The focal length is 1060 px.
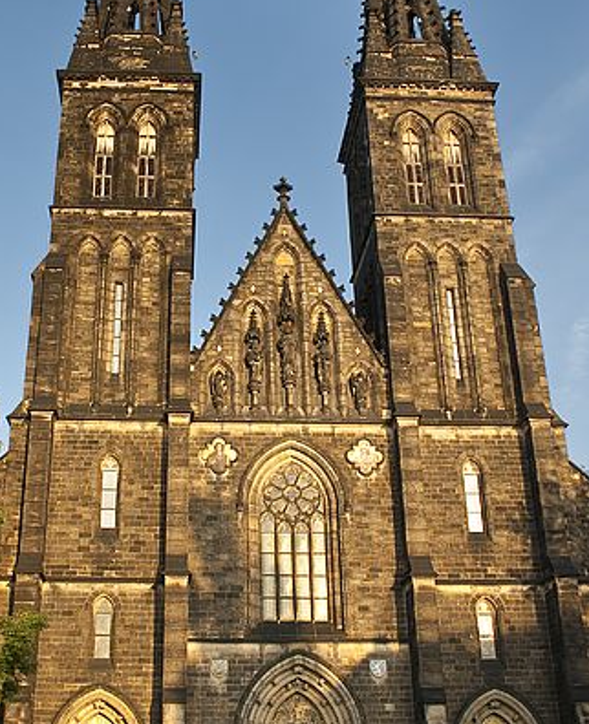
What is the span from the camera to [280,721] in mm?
26642

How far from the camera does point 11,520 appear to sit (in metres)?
27.3

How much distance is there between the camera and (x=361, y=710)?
26.5 m

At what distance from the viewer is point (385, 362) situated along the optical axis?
30.5 meters

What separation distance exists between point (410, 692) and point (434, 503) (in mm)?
4902

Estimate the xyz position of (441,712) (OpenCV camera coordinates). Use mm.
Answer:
(3507, 8334, 25719)

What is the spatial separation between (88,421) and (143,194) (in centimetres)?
795

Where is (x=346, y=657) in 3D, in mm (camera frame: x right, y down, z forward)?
(1302, 7376, 26914)

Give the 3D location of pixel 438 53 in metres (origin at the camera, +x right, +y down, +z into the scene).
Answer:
(4.95, -10.61, 36.15)

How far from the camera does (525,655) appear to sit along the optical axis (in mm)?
27288

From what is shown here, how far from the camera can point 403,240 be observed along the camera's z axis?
32448mm

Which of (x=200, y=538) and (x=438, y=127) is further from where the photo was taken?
(x=438, y=127)

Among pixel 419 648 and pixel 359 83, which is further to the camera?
pixel 359 83

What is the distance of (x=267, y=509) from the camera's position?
28.7 metres

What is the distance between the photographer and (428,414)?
97.7ft

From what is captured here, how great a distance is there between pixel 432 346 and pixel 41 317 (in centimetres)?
1129

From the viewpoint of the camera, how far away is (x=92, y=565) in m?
27.2

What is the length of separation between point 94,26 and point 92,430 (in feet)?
49.8

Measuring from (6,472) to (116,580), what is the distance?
4125 mm

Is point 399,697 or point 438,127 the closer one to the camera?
point 399,697

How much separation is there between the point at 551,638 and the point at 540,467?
14.7ft
